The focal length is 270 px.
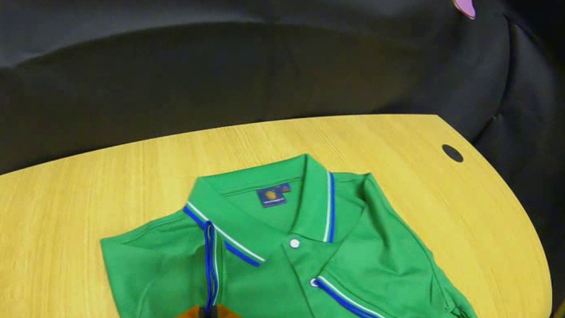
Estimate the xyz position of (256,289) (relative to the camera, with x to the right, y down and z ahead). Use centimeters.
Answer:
(-1.7, 12.1, 19.1)

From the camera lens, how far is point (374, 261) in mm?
230

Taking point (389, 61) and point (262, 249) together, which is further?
point (389, 61)

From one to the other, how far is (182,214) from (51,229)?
15.5 centimetres

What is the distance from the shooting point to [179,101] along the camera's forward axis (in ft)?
1.027

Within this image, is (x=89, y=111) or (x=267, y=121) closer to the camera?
(x=89, y=111)

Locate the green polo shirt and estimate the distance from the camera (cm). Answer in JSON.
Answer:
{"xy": [313, 299], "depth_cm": 18.9}

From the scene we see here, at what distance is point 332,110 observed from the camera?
43.9cm

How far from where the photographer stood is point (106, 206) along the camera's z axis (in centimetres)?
23.1

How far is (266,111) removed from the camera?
15.24 inches

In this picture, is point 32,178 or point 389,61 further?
point 389,61

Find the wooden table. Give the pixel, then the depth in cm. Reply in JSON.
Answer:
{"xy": [34, 299], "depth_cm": 12.3}

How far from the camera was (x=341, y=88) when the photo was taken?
1.351 feet

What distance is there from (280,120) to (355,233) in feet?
0.766

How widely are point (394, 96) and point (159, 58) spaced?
0.390 metres

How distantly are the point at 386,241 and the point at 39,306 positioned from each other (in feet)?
1.155

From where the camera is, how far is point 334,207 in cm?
27.7

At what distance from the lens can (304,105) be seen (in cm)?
40.6

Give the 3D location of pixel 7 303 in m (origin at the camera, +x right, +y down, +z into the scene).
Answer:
(-0.255, 0.148, 0.104)
